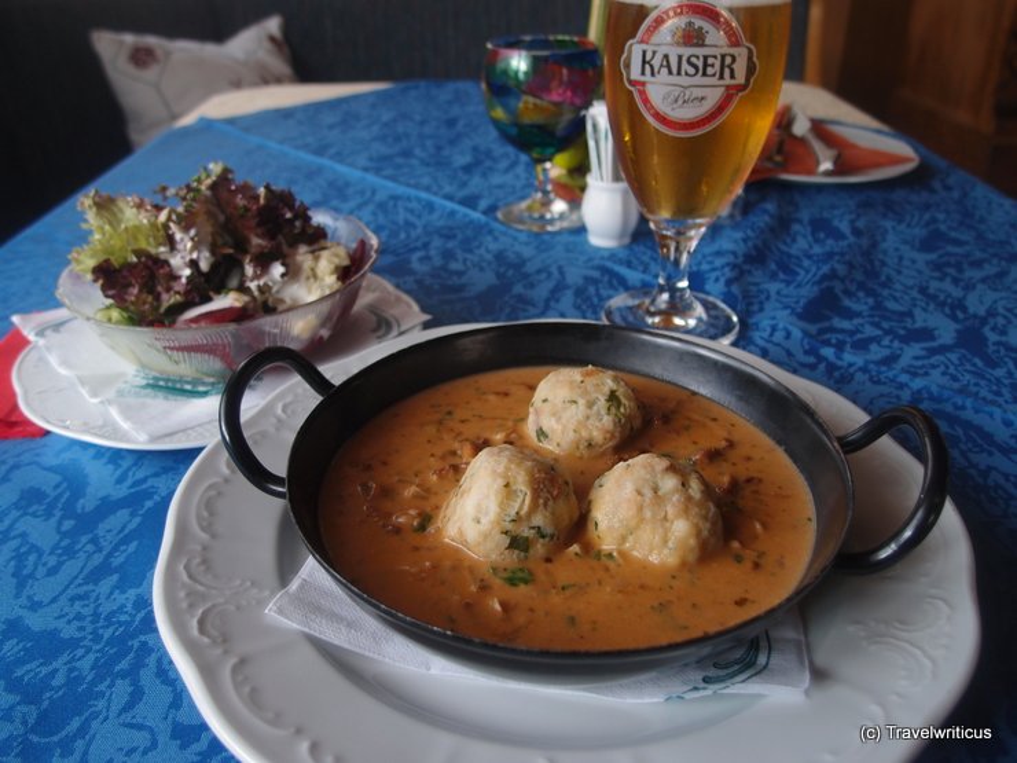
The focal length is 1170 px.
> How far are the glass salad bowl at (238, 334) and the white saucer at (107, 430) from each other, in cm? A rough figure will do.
7 cm
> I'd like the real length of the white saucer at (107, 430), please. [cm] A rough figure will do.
18 cm.
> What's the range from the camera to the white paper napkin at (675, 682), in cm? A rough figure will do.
The white paper napkin at (675, 682) sits about 37 cm away.
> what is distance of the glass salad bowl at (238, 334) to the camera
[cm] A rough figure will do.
Maybe 52 cm.
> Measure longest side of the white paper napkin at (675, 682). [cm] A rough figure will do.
That's around 17 cm.
